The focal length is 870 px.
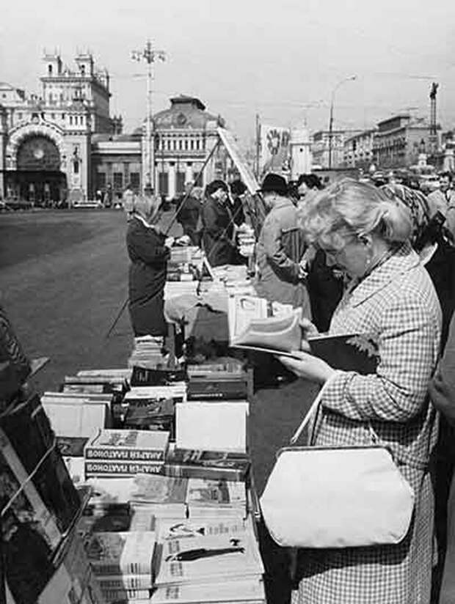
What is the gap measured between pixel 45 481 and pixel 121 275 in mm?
15382

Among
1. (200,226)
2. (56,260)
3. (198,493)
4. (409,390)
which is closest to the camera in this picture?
(409,390)

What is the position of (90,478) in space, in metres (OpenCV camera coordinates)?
(-0.51, 0.66, 3.24)

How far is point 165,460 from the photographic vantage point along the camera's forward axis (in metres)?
3.29

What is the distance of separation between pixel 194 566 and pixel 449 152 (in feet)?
204

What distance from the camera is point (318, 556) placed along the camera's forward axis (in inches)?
98.0

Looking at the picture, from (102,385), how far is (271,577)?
1.24 meters

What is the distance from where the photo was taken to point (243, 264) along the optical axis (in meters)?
11.9

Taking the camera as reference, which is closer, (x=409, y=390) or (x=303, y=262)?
(x=409, y=390)

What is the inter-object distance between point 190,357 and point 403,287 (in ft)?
12.7

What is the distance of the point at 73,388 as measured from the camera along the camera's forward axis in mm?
4176

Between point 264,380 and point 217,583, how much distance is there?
490 cm

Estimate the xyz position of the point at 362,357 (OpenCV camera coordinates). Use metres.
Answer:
(0.39, 0.16, 2.48)

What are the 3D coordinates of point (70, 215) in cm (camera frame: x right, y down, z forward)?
(-927, -508, 5109)

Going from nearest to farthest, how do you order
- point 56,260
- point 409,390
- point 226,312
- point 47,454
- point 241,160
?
point 47,454
point 409,390
point 226,312
point 241,160
point 56,260

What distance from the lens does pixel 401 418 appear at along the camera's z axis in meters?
2.40

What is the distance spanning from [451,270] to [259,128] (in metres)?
9.87

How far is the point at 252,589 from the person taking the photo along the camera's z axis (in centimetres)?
255

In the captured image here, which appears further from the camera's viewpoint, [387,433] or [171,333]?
[171,333]

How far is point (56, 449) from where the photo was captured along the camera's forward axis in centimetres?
200

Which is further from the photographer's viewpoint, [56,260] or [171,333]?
[56,260]

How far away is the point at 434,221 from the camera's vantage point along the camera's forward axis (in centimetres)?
510

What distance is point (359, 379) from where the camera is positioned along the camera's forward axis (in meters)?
2.44
